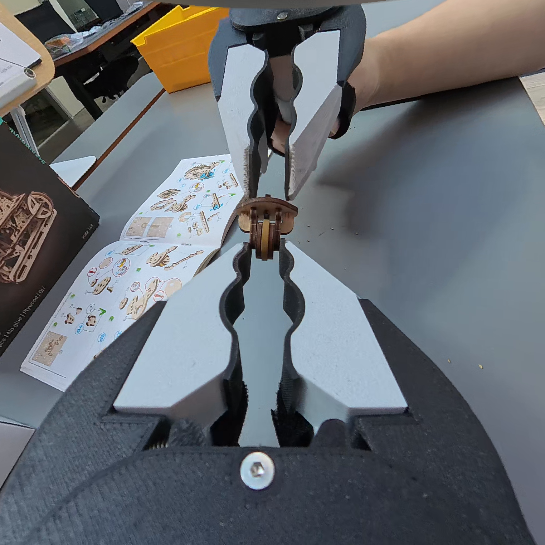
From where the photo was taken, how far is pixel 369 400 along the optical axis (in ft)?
0.216

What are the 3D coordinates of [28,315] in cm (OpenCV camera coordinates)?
(-25.1, 4.5, 29.0)

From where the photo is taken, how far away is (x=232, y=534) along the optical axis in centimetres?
4.3

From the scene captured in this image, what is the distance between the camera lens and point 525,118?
0.823ft

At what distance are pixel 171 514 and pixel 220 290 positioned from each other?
63 mm

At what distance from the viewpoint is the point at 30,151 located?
0.947 ft

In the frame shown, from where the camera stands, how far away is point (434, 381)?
70mm

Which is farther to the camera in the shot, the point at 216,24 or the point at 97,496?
the point at 216,24

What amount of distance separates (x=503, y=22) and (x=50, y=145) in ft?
15.673

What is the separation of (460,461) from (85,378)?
83 mm

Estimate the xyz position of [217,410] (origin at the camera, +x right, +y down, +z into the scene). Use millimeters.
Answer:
(-14, 35, 73)

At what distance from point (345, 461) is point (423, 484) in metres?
0.013

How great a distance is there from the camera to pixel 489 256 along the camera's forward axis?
0.614ft

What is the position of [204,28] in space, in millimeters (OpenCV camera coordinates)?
(-119, -419, 489)

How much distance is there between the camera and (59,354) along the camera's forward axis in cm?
24.4

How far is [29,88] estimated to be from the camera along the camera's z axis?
0.401 m

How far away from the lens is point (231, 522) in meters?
0.044

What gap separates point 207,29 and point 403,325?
581 millimetres

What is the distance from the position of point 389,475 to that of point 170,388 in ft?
0.158
